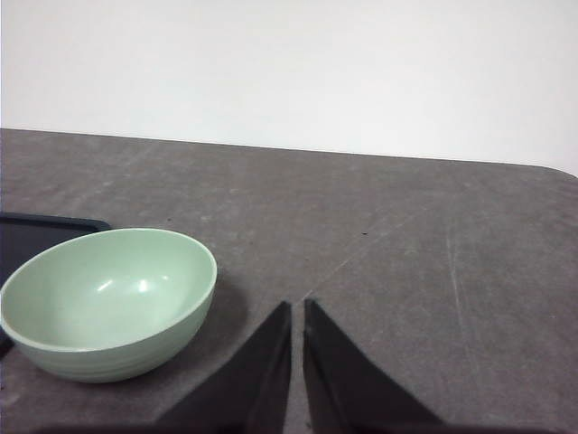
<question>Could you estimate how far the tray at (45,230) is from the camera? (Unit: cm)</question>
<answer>Approximately 42.9 cm.</answer>
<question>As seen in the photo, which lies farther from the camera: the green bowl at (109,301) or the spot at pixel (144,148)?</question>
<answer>The spot at pixel (144,148).</answer>
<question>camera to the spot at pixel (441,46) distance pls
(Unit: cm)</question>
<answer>Approximately 64.0 cm.</answer>
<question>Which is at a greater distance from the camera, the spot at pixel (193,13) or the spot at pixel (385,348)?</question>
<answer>The spot at pixel (193,13).</answer>
